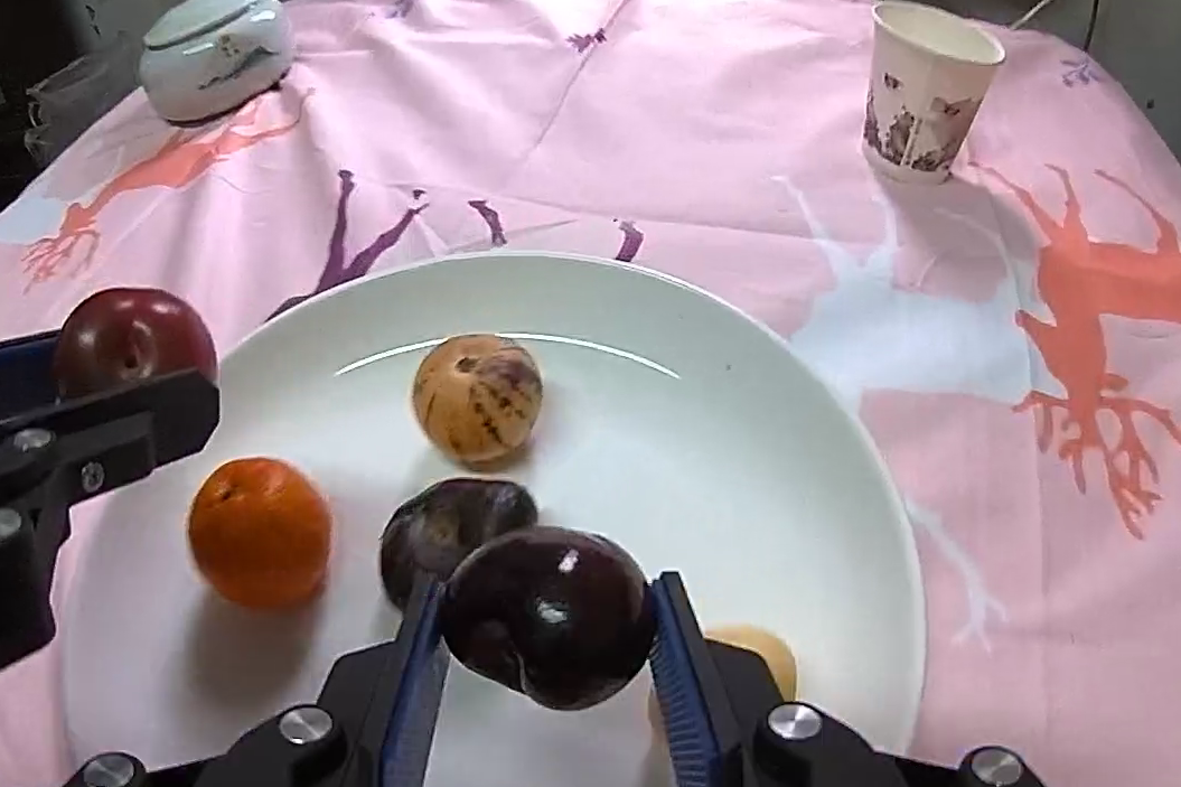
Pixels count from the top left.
Query: To give the big orange at (260, 525) more sideways clearance from the dark purple fruit at (546, 610), which way should the big orange at (260, 525) be slid in the image, left or right?
Result: Left.
Query: Which of the big orange at (260, 525) or the deep yellow fruit at (478, 389) would a right-to-left scan of the image pass over second?
Result: The big orange.
Query: Would the dark purple fruit at (546, 610) need a longer hook than the deep yellow fruit at (478, 389) to pull it in to the camera?
Result: No.
Query: Suppose a cable pulls the deep yellow fruit at (478, 389) and the dark purple fruit at (546, 610) toward the lens at the same speed. Does the deep yellow fruit at (478, 389) arrive first?
Result: No.
